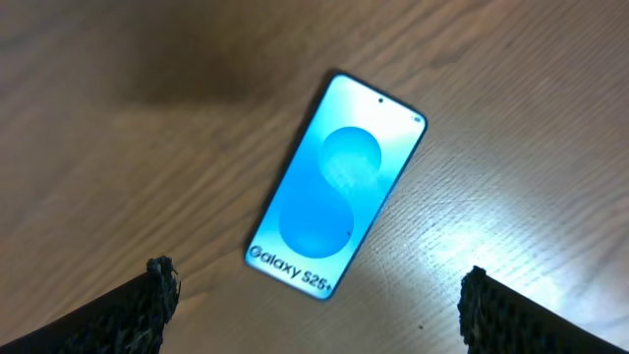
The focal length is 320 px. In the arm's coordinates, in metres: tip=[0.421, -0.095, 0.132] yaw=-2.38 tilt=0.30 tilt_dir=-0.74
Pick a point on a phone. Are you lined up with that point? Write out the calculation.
Phone: pixel (366, 129)
Where the gripper would land: (319, 196)
Error right in the picture ~ 0.031 m
Error up in the picture ~ 0.047 m
Picture right, in the arm's axes = (cos(yaw), sin(yaw)) = (cos(-2.38), sin(-2.38)) = (-0.724, -0.690)
Picture up, in the arm's axes = (-sin(yaw), cos(yaw)) = (0.690, -0.724)
Move = error right * picture right + error up * picture up = 0.031 * (-0.724, -0.690) + 0.047 * (0.690, -0.724) = (0.010, -0.055) m
Goal = tip + move = (0.421, -0.095) + (0.010, -0.055) = (0.431, -0.150) m
Distance to move = sqrt(0.010**2 + (-0.055)**2) = 0.056 m
Lined up (within 0.02 m)? 0.056 >= 0.02, so no
